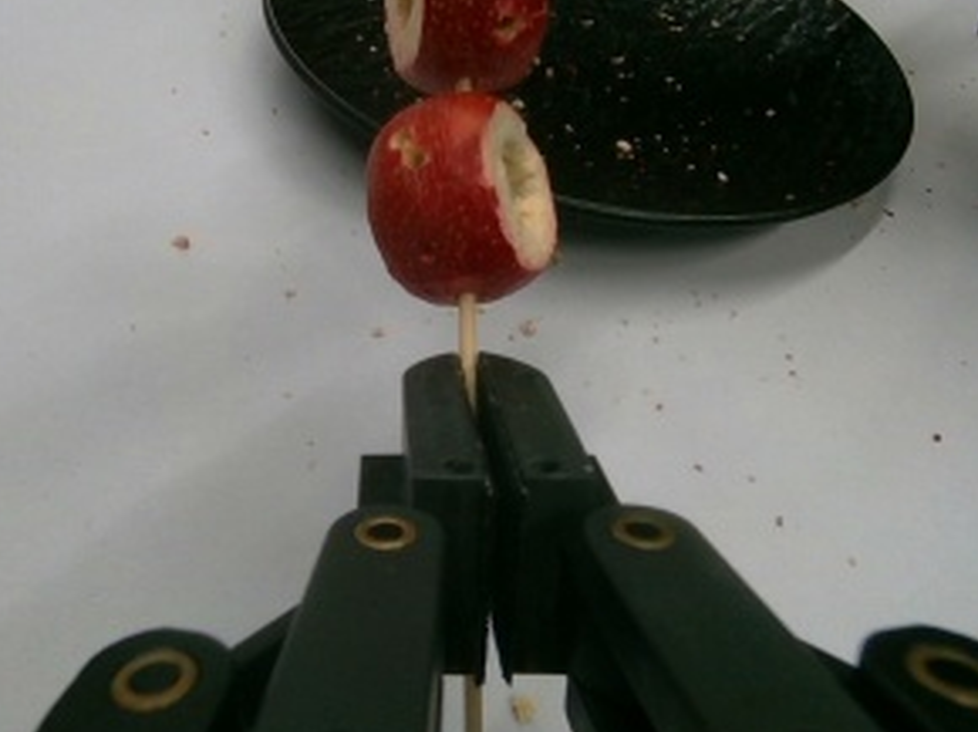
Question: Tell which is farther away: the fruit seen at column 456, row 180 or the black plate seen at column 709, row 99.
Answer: the black plate

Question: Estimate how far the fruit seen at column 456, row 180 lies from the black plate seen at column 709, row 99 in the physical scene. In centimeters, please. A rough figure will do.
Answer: 19 centimeters

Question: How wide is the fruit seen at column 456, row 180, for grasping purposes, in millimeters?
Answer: 24 millimeters

